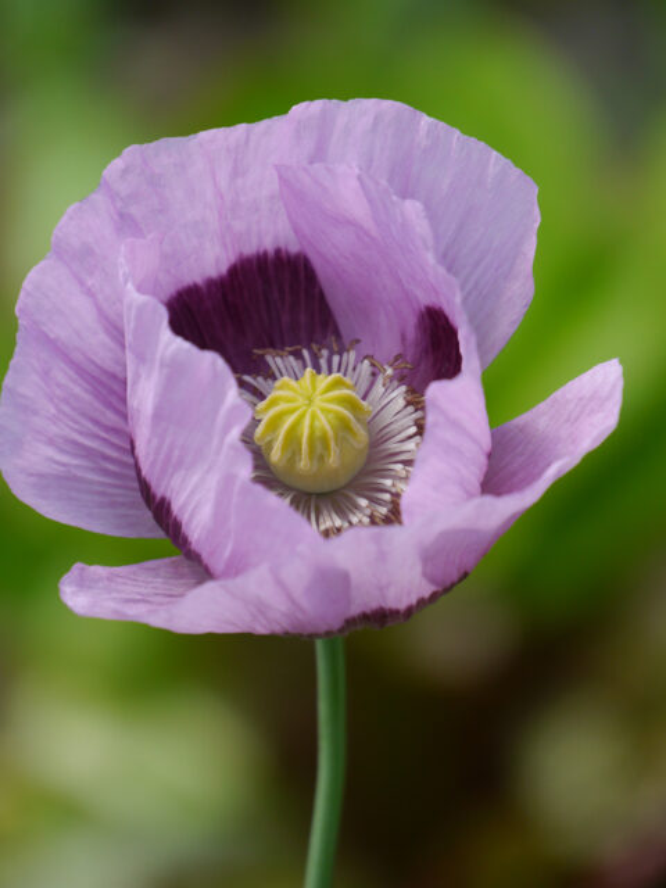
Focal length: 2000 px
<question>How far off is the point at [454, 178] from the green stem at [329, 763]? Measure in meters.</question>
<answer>0.099 meters</answer>
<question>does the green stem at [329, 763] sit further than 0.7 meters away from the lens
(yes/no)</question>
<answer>no</answer>
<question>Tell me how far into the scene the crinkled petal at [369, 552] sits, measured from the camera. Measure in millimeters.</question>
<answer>299 millimeters</answer>
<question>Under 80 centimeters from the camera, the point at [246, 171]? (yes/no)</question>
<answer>yes</answer>
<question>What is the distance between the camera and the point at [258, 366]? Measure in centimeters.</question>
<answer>38.1 centimeters</answer>
